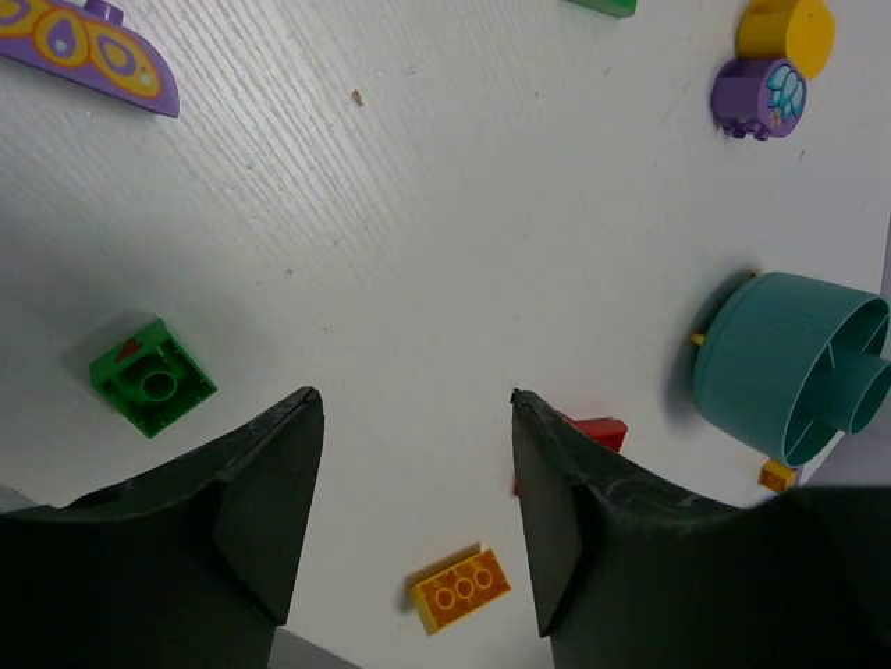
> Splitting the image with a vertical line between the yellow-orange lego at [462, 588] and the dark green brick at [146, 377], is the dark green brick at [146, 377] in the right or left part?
Left.
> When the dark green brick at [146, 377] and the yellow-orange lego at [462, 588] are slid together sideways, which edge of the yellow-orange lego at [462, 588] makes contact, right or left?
Left.
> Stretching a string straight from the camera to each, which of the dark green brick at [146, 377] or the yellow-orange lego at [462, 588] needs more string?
The yellow-orange lego.
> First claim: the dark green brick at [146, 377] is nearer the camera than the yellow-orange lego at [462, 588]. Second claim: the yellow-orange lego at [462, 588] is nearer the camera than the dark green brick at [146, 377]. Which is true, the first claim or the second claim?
The first claim.
